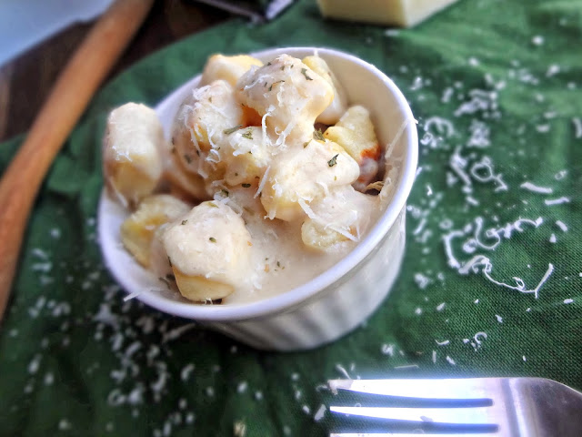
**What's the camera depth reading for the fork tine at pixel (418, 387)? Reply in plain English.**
It's about 189 mm away.

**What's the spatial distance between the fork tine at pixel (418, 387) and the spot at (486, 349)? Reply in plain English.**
Just about 24 mm.

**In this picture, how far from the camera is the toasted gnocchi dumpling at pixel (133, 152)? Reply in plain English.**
Its depth is about 189 mm.

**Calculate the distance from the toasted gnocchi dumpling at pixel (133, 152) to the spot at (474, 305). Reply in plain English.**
Just about 100 mm.

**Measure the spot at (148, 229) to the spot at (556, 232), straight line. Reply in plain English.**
~112 mm

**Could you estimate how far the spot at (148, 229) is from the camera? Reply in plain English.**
Depth: 192 mm.

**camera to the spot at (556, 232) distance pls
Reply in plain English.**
Roughly 214 mm from the viewpoint.

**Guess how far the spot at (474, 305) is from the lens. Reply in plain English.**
209 mm.

